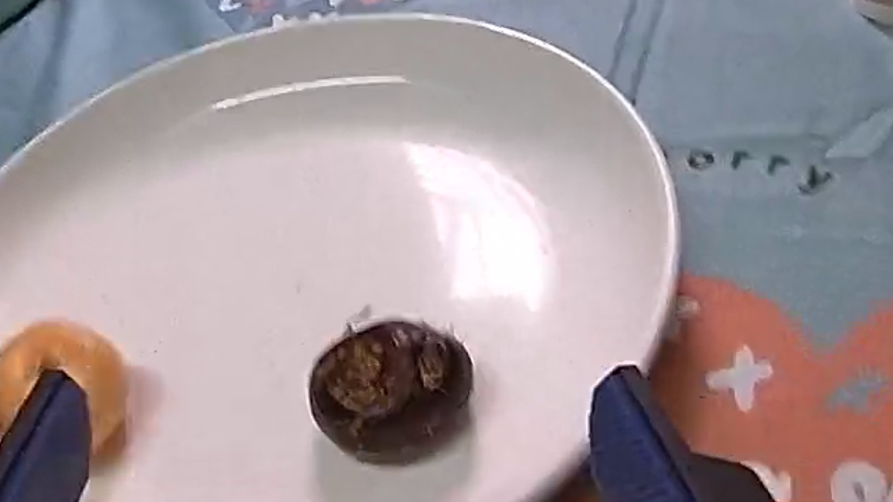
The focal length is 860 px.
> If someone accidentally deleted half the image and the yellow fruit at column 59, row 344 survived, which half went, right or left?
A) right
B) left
A
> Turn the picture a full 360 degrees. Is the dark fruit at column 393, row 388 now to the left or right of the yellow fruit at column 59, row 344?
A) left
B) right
B
